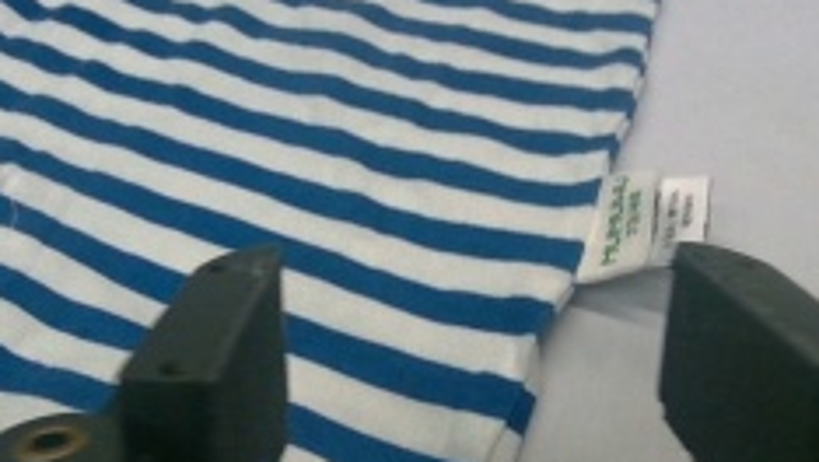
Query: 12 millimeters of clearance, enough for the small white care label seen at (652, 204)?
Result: No
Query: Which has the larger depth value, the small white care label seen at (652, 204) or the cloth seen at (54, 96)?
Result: The cloth
